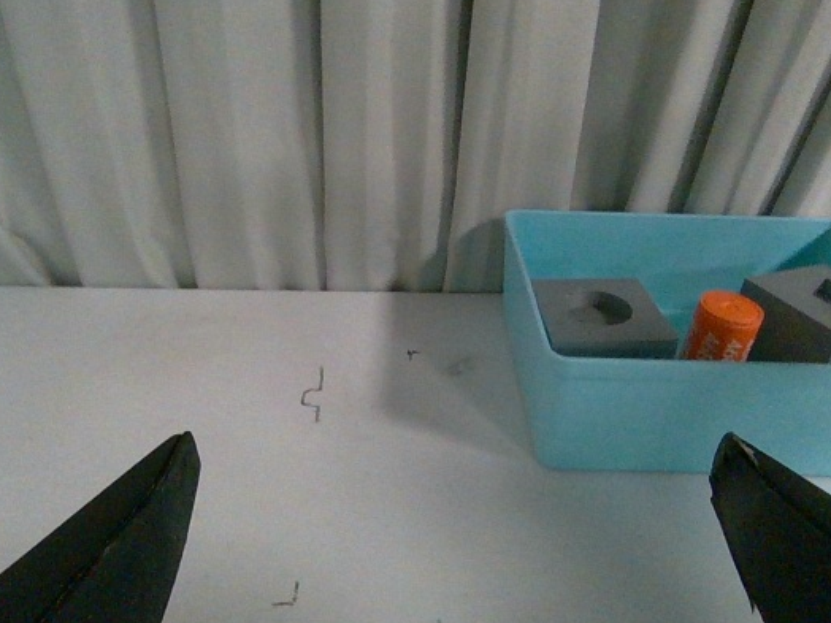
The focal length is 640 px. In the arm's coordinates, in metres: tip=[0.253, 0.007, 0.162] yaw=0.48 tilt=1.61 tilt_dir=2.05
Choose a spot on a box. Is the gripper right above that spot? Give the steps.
Box: at (641, 416)
Spot straight below the gripper: below the picture
Error right in the picture ≈ 0.166 m
Error up in the picture ≈ 0.253 m
Picture right, in the arm's axes = (cos(yaw), sin(yaw)) = (cos(0.48), sin(0.48)) = (0.887, 0.462)
Picture up, in the arm's axes = (-sin(yaw), cos(yaw)) = (-0.462, 0.887)
Move = error right · picture right + error up · picture up = 0.166 · (0.887, 0.462) + 0.253 · (-0.462, 0.887) = (0.030, 0.301) m
Goal = tip + move = (0.253, 0.007) + (0.030, 0.301) = (0.283, 0.308) m
Length of the move = √(0.030² + 0.301²) = 0.302 m
Lined up (within 0.02 m)? 0.302 ≥ 0.02, so no
